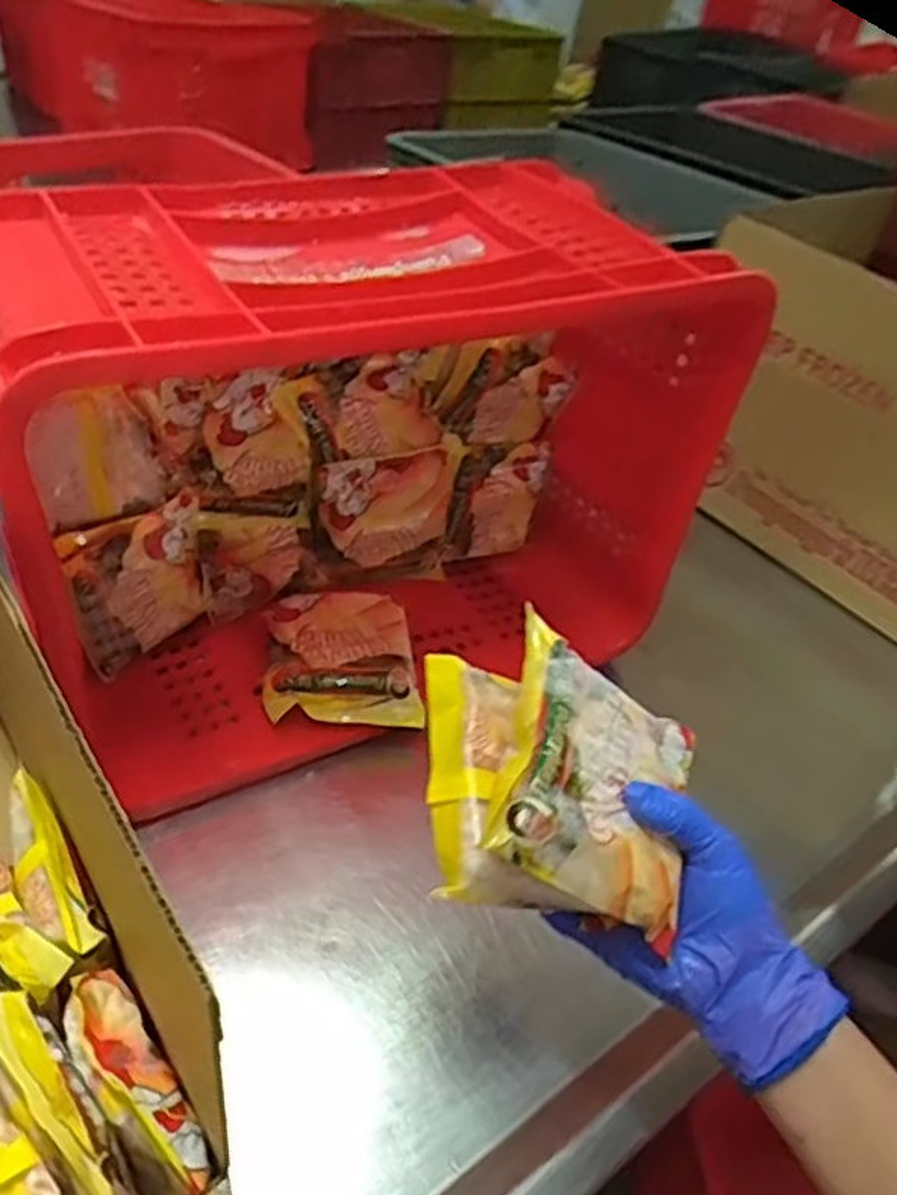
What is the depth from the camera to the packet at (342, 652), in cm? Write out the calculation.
Edge pixels: (261, 694), (420, 694)
Physical span across the line of sight ≈ 13.3 cm
Span in pixels = 420 - 261 = 159 px
Focal length ≈ 860 px
Depth = focal length × physical span / span in pixels = 860 × 13.3 / 159 = 71.9 cm
